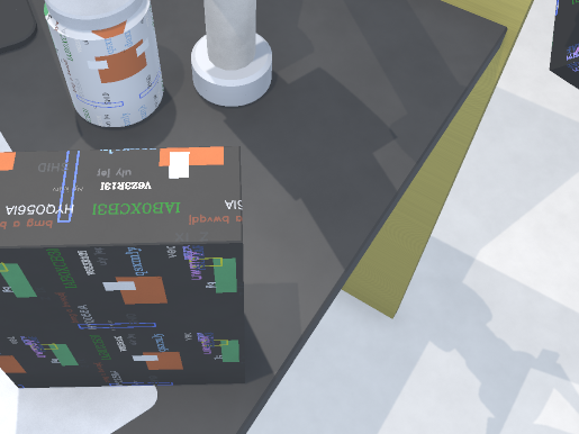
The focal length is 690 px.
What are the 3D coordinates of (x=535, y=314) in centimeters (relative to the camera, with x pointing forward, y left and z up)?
(133.3, -45.6, -18.0)

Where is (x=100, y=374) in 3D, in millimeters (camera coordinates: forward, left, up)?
(469, 130, -109)

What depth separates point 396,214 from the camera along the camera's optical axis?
105.2 cm

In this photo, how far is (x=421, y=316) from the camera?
4.324ft

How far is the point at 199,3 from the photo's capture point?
2.317 feet

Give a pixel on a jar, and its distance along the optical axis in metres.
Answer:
(105, 37), 0.519 metres

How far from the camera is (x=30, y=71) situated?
2.124 feet

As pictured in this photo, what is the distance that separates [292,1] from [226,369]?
0.410m

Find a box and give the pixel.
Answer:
[88,261]

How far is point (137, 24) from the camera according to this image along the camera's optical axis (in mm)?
530

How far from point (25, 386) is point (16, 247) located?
8.16 inches

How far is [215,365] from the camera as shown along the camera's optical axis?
464mm

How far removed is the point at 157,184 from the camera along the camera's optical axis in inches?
13.26

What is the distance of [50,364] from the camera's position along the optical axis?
44.8 cm
